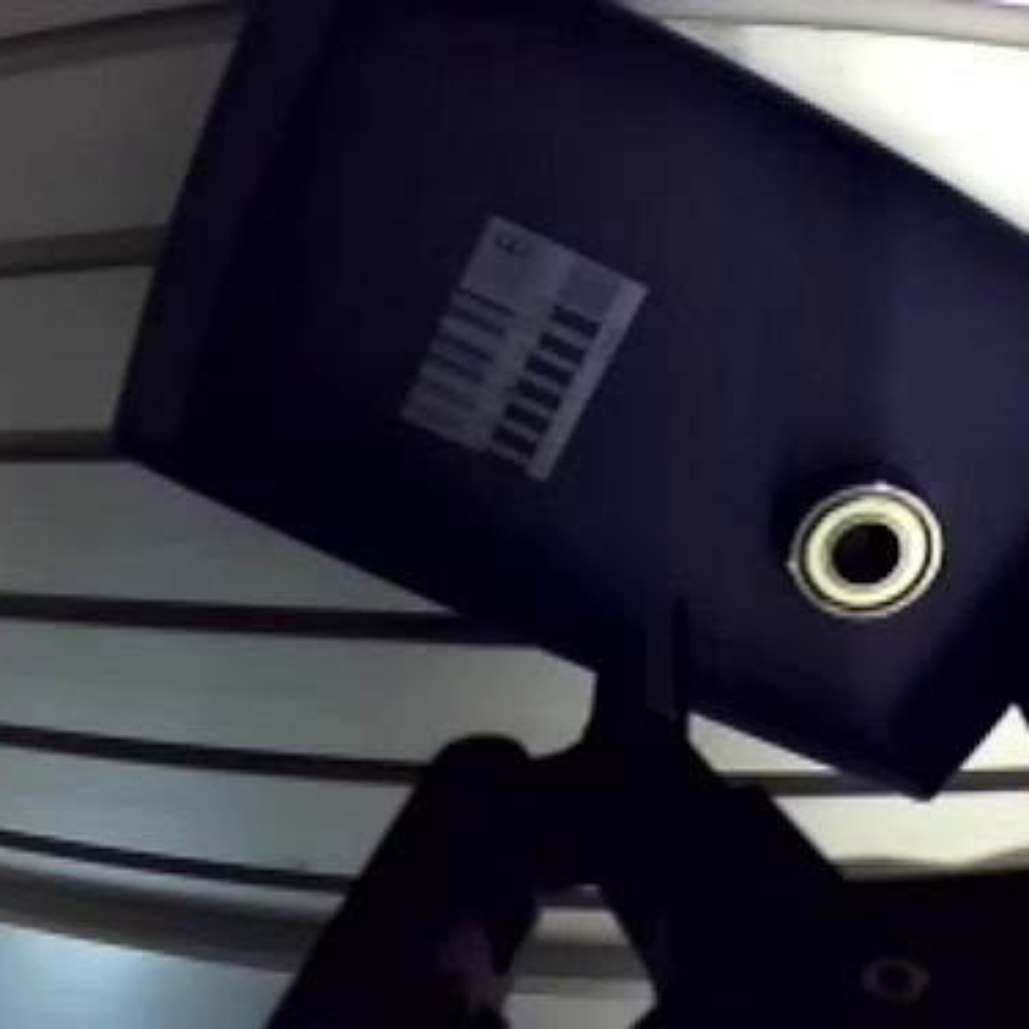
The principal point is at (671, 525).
[request] What are the coordinates, in cm, of the small metal-ringed bearing in a camera-centered frame with axes x forward, y left, z up?
[reply] (23.8, -4.5, -0.2)
[request] x, y, z in cm of the white label relative to the camera (x forward, y left, z up)?
[reply] (21.6, 2.7, 4.5)
